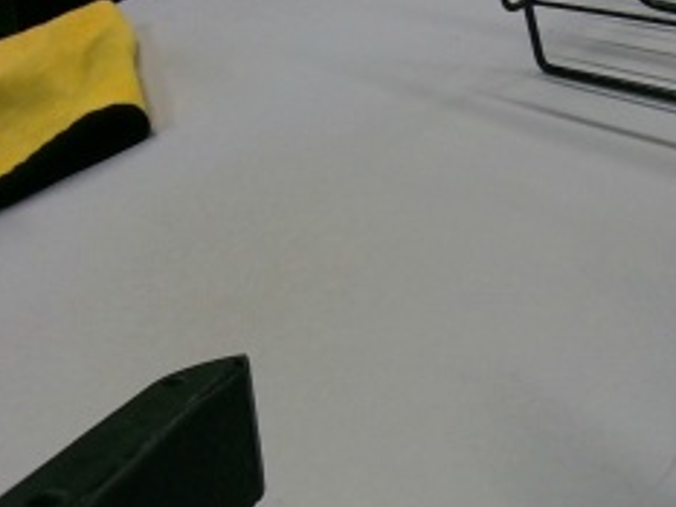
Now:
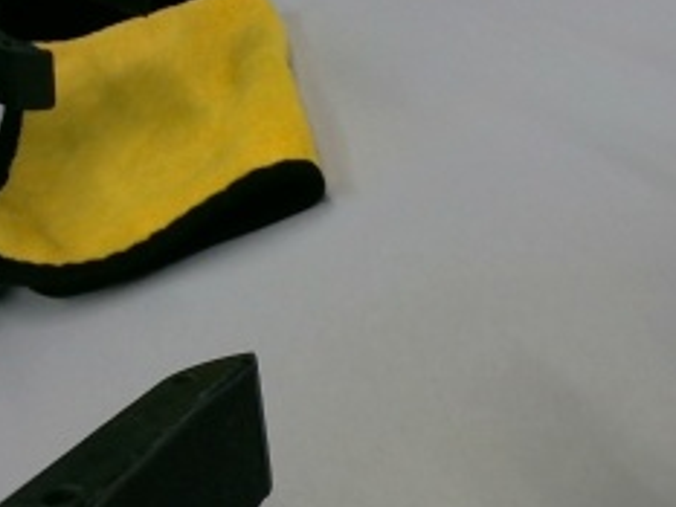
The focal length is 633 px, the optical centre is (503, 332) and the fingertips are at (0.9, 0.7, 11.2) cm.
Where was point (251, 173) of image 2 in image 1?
[88, 114]
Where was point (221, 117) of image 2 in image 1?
[74, 91]
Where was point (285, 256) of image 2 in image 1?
[119, 171]
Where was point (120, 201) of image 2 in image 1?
out of view
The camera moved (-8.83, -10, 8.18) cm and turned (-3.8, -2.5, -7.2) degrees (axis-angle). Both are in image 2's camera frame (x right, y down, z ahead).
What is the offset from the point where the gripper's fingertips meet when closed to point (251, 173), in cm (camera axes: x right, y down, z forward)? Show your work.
Match in image 1: (88, 114)
Lens distortion: small
Without the rotation = (88, 114) rotated by (3.8, 2.5, 7.2) degrees = (148, 23)
Disparity in y = 23 − 173 = -150 px
Pixels from centre = 23 − 332 = -309 px
Depth = (focal length × move down − pixels from centre × move ahead) / disparity = (633 × (-10) − (-309) × 8.18) / (-150) = (-6330 − (-2527.62)) / (-150) = -3802.38 / (-150) = 25.3 cm
Right of the camera = (x − centre x) × depth / focal length = (251 − 503) × 25.3 / 633 = -10.1 cm
Down from the camera = (y − centre y) × depth / focal length = (173 − 332) × 25.3 / 633 = -6.4 cm
Offset = (right, down, depth) − fingertips = (-10.1, -6.4, 25.3) − (0.9, 0.7, 11.2) = (-11.0, -7.1, 14.1) cm
If I closed now, would that point be between the fingertips? no
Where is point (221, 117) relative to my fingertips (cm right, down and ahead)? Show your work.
Match in image 1: (74, 91)
Lens distortion: small
Without the rotation = (74, 91) rotated by (3.8, 2.5, 7.2) degrees = (137, -2)
Disparity in y = -2 − 117 = -119 px
Pixels from centre = -2 − 332 = -334 px
Depth = (focal length × move down − pixels from centre × move ahead) / disparity = (633 × (-10) − (-334) × 8.18) / (-119) = (-6330 − (-2732.12)) / (-119) = -3597.88 / (-119) = 30.2 cm
Right of the camera = (x − centre x) × depth / focal length = (221 − 503) × 30.2 / 633 = -13.5 cm
Down from the camera = (y − centre y) × depth / focal length = (117 − 332) × 30.2 / 633 = -10.3 cm
Offset = (right, down, depth) − fingertips = (-13.5, -10.3, 30.2) − (0.9, 0.7, 11.2) = (-14.4, -11.0, 19.0) cm
If I closed now, would that point be between the fingertips? no
